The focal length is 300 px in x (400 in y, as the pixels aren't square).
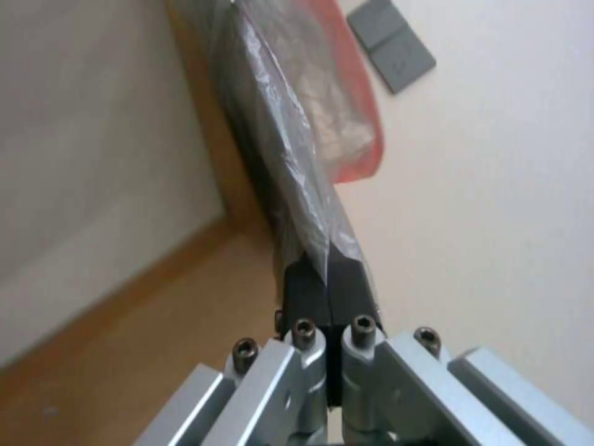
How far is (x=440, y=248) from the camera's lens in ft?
1.469

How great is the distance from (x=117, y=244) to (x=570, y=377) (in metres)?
0.504

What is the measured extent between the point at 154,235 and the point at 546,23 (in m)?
0.672

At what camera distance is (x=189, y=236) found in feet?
0.491

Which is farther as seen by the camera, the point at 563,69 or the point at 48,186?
the point at 563,69

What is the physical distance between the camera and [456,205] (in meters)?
0.460

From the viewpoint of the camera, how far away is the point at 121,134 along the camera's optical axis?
171 mm

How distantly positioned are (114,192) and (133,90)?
0.049 metres

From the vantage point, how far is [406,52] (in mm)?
550

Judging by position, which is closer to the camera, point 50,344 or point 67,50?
point 50,344

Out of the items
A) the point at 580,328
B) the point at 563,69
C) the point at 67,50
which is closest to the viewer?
the point at 67,50

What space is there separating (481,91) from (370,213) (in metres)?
0.248

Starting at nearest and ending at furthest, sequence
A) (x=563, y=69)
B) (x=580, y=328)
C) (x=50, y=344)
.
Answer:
(x=50, y=344)
(x=580, y=328)
(x=563, y=69)

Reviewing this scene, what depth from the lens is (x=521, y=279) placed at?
1.355 feet

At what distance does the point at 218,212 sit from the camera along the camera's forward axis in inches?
5.88

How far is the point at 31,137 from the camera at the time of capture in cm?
19.0

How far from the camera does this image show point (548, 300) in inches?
15.70

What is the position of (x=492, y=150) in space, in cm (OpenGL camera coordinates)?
(31.0, 8.8, -47.2)

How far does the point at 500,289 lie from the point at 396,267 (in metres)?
0.140

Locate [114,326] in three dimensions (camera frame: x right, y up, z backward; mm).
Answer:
(-102, -43, -167)

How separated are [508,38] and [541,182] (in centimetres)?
21.0

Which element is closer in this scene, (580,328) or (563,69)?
(580,328)

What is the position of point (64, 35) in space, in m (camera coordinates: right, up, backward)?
(-0.164, 0.100, -0.209)
